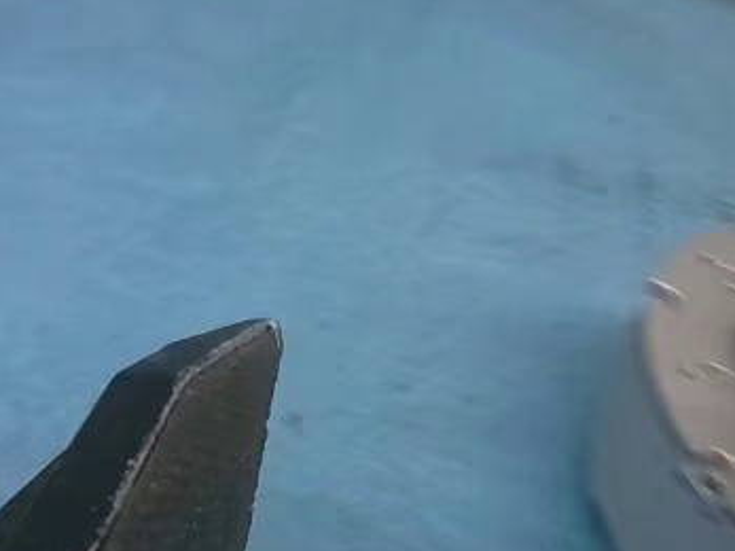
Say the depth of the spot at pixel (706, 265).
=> 161 mm.
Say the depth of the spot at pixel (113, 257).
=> 187 mm.
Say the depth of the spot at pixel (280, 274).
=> 192 mm.
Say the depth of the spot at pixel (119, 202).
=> 203 mm.
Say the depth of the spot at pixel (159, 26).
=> 279 mm.
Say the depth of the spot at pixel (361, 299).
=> 190 mm.
